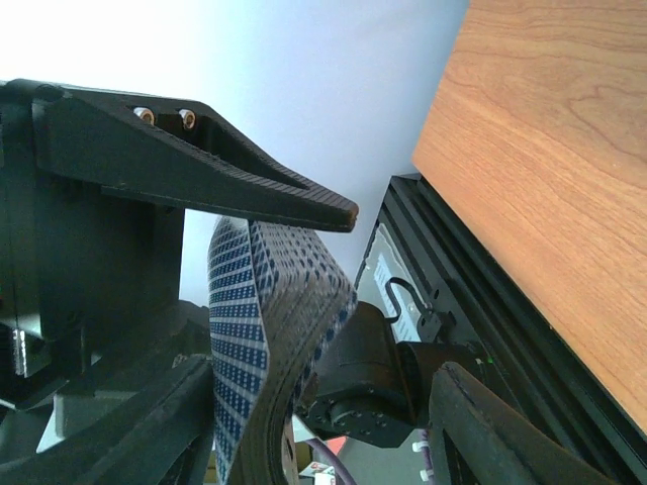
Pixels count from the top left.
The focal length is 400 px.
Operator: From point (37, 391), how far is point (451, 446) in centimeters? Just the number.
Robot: 12.5
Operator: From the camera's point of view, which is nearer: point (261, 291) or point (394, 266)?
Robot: point (261, 291)
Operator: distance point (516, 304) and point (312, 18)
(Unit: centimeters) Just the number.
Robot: 35.4
